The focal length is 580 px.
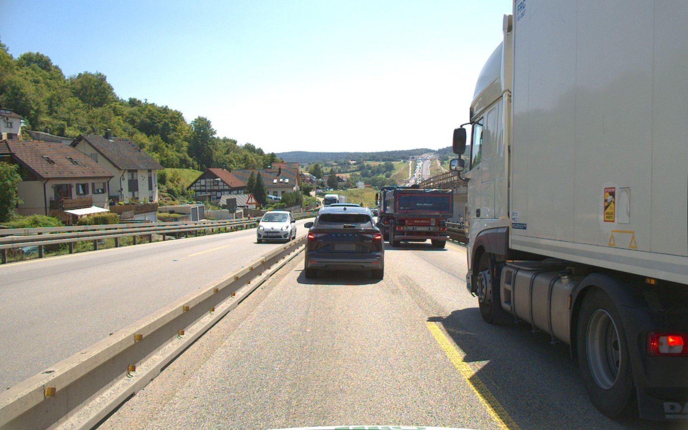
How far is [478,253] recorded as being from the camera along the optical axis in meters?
8.61

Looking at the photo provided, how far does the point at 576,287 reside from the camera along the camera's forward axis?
5199 millimetres

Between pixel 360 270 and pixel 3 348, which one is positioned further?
pixel 360 270

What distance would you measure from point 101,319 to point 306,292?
3.84 m

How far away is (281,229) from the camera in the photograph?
28.3 m

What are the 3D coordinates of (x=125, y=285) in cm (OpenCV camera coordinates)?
(-456, 144, 1176)

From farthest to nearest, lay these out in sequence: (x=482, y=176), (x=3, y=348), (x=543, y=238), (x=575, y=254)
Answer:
(x=482, y=176) → (x=3, y=348) → (x=543, y=238) → (x=575, y=254)

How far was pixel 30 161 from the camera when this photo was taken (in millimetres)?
58934

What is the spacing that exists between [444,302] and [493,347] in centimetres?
325

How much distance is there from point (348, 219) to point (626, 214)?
8565mm

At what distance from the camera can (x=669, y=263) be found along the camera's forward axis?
12.1 ft

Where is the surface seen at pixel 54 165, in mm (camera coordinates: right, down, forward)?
(-31761, -4783, 62244)

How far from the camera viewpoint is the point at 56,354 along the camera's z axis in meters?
6.13

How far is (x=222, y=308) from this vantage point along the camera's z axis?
8.30 m

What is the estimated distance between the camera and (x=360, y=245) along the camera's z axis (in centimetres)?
1230

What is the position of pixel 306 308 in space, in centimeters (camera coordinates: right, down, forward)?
(-68, 145, 907)

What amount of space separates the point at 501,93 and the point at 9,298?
8.64m

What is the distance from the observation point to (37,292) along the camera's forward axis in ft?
34.7

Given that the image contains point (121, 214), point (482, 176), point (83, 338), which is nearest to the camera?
point (83, 338)

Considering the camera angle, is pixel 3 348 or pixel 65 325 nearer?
pixel 3 348

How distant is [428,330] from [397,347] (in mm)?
1057

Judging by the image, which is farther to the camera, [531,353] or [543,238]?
[531,353]

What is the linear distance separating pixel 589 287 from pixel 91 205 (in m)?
66.1
